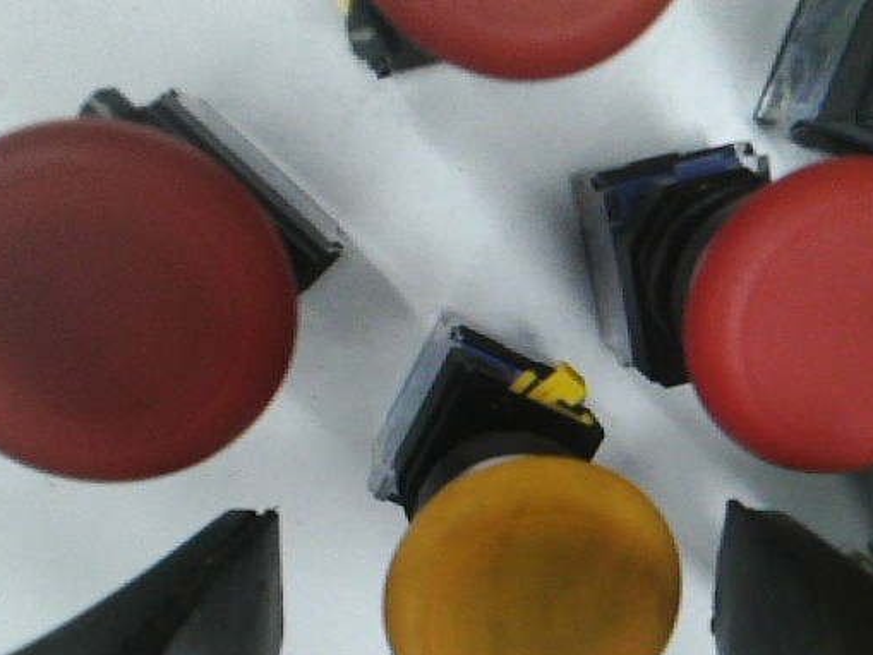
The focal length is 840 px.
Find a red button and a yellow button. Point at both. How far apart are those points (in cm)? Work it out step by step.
Red button: pixel (127, 295), depth ≈ 8.8 cm
Yellow button: pixel (530, 599), depth ≈ 10.5 cm
Gap across the image ≈ 5.6 cm
Depth gap = 10.5 - 8.8 = 1.7 cm
Total distance = sqrt(gap across the image^2 + depth gap^2) = sqrt(5.6^2 + 1.7^2) = 5.9 cm
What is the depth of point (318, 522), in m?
0.179
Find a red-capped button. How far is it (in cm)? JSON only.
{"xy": [505, 38], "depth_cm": 8.6}
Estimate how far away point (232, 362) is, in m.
0.091
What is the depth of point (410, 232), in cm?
16.5
